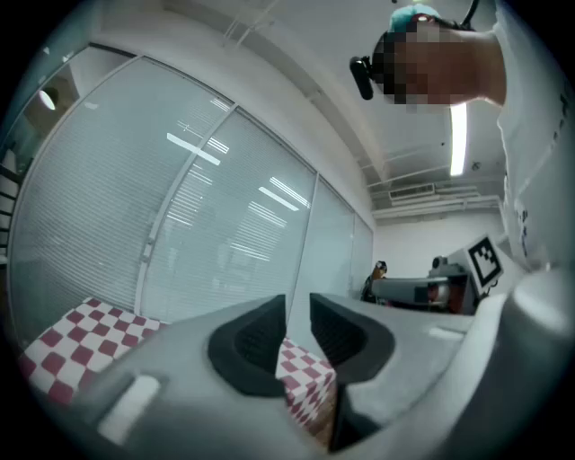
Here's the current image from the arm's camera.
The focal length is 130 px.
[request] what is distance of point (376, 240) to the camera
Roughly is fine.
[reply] 3.1 m
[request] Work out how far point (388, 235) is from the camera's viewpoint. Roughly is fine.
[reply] 2.9 m
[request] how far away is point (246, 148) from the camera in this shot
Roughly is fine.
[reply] 1.0 m
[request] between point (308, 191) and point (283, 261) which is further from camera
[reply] point (308, 191)
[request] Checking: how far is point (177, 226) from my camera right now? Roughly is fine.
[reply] 0.7 m
